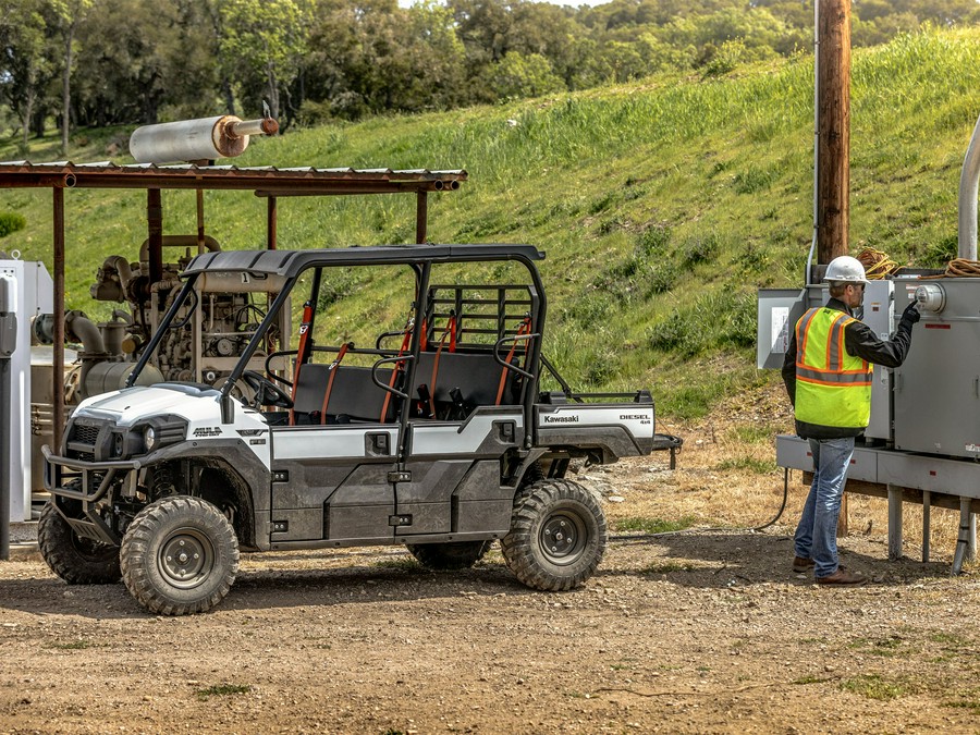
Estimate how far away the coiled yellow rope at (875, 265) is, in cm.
1121.9
